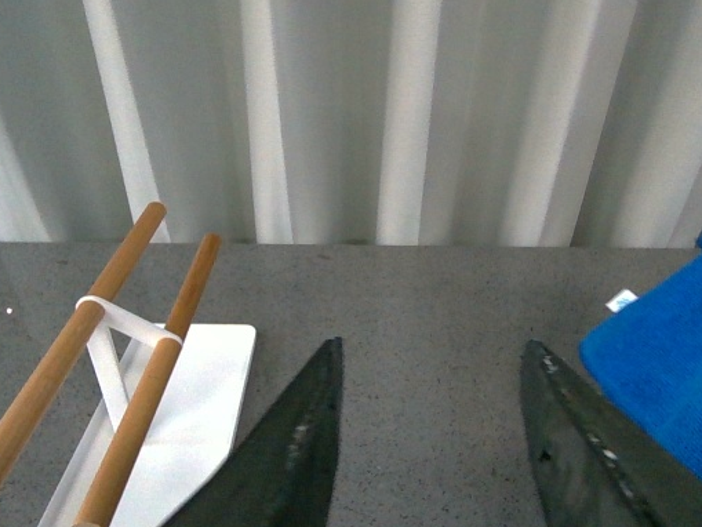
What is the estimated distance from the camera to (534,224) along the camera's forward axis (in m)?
0.663

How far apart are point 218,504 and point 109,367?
1.095ft

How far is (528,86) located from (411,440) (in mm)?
399

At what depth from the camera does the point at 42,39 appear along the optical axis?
0.557 m

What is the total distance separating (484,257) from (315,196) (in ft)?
0.694

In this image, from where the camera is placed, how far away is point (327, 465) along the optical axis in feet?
0.278

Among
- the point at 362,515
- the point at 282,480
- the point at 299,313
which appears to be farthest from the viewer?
the point at 299,313

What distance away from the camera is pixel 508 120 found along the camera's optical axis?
24.43 inches

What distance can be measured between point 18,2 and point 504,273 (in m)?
0.565

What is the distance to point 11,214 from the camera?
2.089 feet

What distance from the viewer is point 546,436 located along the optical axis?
89 mm

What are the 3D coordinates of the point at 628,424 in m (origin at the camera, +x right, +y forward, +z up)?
(0.037, 0.073, -0.022)

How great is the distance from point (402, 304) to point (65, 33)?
0.436 meters

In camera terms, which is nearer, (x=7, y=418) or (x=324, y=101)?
(x=7, y=418)

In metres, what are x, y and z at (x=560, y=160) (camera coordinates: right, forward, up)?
(0.235, 0.602, 0.115)

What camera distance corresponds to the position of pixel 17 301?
56.0 cm

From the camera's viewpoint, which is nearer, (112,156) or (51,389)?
(51,389)

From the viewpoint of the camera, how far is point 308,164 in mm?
609

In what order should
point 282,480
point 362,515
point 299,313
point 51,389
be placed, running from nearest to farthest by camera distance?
1. point 282,480
2. point 51,389
3. point 362,515
4. point 299,313

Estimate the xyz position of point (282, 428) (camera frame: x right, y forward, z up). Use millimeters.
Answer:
(-9, 75, -22)

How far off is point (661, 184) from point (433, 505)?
1.572ft

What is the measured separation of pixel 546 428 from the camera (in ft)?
0.292

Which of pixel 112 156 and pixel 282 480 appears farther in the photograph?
pixel 112 156
